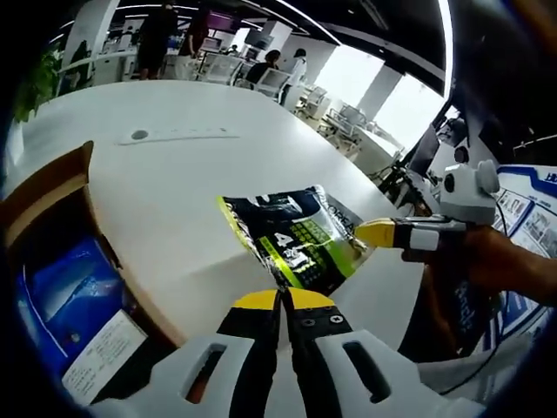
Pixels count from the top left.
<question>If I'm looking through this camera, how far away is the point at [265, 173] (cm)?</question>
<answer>36.5 cm</answer>
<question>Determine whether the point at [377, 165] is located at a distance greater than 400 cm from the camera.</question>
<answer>no</answer>
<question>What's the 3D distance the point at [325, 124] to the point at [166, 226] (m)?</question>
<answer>4.629 m</answer>
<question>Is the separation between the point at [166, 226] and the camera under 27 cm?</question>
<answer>yes</answer>
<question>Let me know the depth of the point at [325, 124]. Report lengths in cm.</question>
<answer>416.8 cm</answer>
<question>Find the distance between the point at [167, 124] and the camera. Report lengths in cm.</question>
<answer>33.9 cm</answer>
